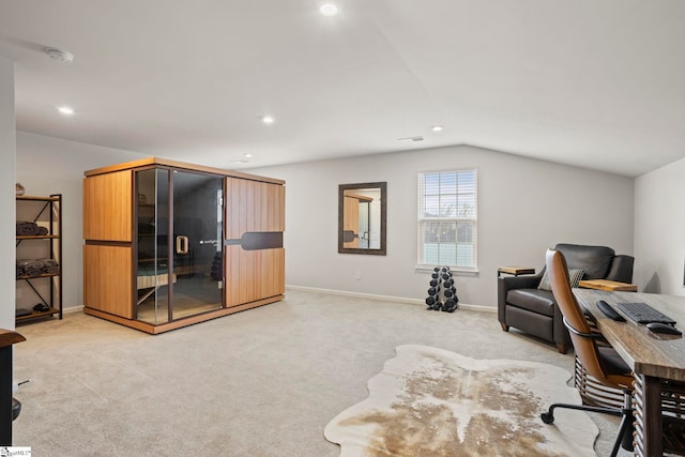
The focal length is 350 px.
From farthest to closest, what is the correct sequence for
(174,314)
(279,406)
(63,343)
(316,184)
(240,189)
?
(316,184), (240,189), (174,314), (63,343), (279,406)

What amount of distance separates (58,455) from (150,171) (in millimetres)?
3006

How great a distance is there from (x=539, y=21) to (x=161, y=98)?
3267 millimetres

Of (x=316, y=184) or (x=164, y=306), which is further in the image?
(x=316, y=184)

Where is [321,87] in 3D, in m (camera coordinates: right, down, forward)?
(-0.19, -1.27, 3.13)

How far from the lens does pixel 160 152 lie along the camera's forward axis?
19.5 feet

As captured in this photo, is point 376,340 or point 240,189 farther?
point 240,189

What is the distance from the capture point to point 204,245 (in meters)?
4.63

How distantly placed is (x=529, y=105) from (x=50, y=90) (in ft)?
13.9

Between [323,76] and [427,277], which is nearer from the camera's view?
[323,76]

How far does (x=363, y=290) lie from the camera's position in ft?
20.0

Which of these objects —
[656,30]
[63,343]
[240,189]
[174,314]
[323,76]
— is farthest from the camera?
[240,189]

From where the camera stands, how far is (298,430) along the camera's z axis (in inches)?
82.0

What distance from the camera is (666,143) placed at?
112 inches

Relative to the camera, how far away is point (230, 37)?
7.57ft

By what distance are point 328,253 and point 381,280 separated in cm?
117

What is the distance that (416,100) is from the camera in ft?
11.3

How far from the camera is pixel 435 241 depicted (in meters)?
5.54

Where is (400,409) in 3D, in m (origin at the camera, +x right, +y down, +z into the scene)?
(0.39, 1.20, 2.31)

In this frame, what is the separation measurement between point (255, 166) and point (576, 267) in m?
5.90

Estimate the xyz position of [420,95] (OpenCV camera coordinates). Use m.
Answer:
(0.74, -1.27, 3.32)

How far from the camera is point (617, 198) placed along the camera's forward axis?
4406 millimetres

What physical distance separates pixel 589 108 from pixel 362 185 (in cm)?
383
